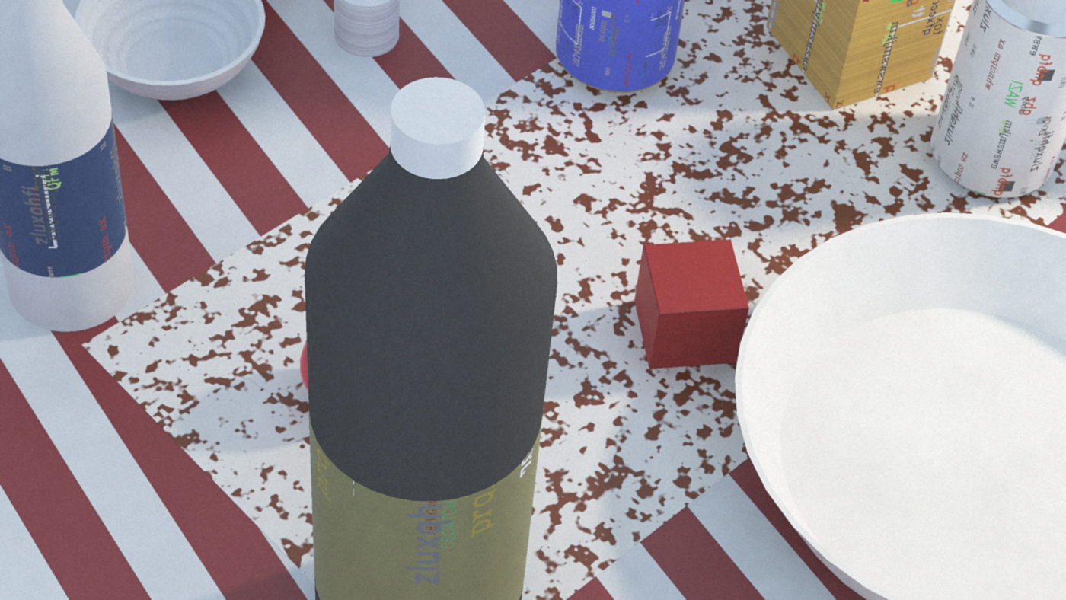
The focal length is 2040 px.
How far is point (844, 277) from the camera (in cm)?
99.2
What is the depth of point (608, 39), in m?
1.07
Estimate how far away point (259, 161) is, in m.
1.05
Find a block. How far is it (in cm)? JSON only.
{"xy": [690, 304], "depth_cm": 95.5}
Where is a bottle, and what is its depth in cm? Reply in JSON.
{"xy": [427, 366], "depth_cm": 68.1}
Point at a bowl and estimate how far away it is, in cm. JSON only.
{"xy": [172, 43], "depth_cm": 110.1}
